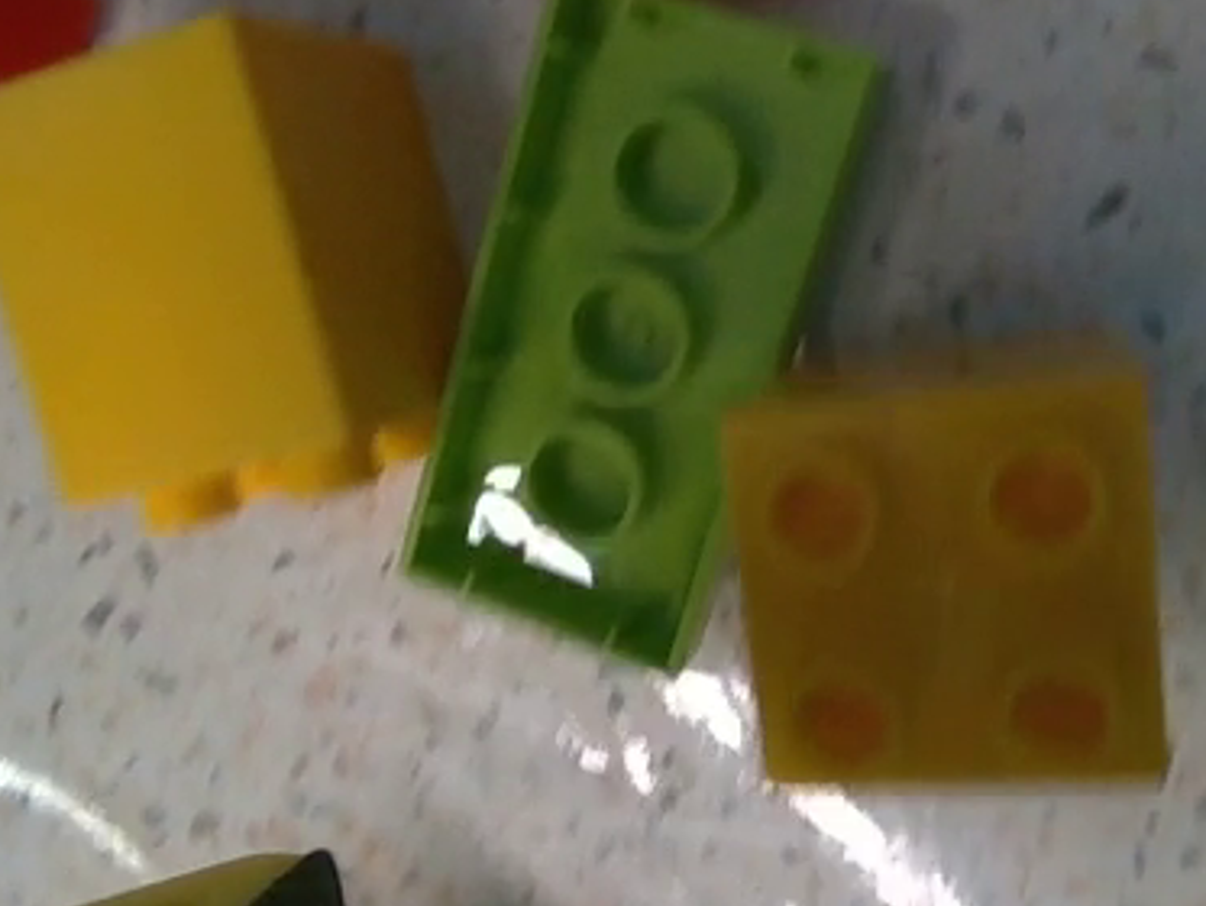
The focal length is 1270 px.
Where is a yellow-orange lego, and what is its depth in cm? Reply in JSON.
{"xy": [202, 205], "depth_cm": 10.9}
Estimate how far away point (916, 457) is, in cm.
9.3
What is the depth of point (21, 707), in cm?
16.2
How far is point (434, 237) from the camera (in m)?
0.133
